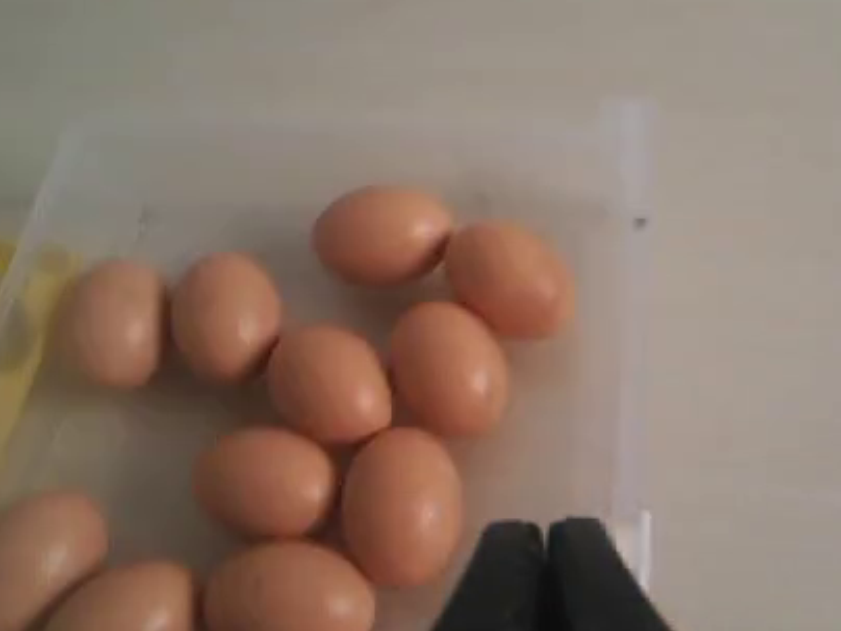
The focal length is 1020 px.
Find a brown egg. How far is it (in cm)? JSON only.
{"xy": [400, 488], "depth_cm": 34.7}
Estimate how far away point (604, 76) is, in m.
0.517
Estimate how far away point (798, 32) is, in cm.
52.9
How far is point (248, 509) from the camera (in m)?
0.354
